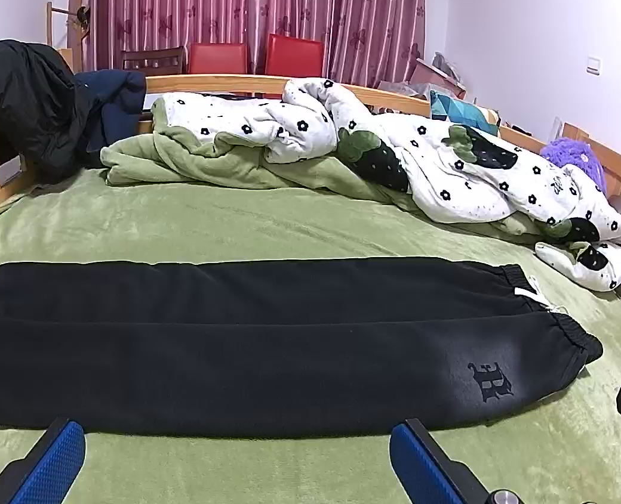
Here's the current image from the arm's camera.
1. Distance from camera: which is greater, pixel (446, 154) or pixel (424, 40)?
pixel (424, 40)
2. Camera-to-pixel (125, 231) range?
approximately 620 mm
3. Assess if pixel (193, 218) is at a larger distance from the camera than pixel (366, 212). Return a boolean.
false
